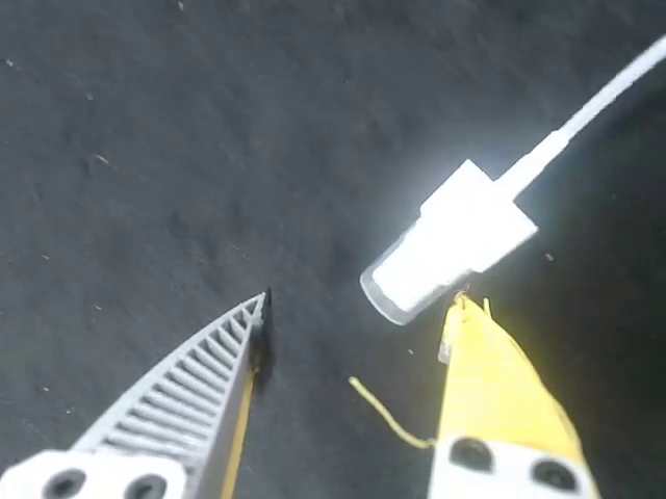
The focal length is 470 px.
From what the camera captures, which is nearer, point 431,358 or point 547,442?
point 547,442

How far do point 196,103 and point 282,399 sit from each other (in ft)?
0.321

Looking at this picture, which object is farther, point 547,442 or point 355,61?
point 355,61

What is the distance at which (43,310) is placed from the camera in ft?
0.589

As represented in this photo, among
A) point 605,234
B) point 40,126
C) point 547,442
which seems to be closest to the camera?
point 547,442

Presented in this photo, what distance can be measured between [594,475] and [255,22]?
157 mm

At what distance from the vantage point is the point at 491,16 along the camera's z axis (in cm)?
11.9

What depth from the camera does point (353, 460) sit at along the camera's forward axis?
0.149 m

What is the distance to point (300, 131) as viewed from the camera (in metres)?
0.139

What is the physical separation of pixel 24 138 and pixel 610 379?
20.1 cm

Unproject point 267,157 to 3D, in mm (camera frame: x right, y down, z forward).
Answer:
(-16, -26, 143)

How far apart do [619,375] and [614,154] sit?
56 millimetres

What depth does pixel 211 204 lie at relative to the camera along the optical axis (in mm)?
151

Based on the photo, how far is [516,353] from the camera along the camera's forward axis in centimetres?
10.1

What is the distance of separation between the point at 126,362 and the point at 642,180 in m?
0.168

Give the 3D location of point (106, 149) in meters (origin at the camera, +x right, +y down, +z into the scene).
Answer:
(-0.072, -0.032, 0.160)

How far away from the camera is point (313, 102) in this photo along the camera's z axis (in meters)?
0.136

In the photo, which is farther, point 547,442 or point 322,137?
point 322,137

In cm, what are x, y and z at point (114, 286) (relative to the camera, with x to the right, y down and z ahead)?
(-7.2, 1.5, 16.8)

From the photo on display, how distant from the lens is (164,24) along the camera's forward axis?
147mm

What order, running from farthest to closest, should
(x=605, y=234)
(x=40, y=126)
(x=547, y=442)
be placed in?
(x=40, y=126), (x=605, y=234), (x=547, y=442)

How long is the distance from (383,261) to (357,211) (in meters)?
0.016

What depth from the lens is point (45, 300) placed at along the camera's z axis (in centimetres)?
17.8
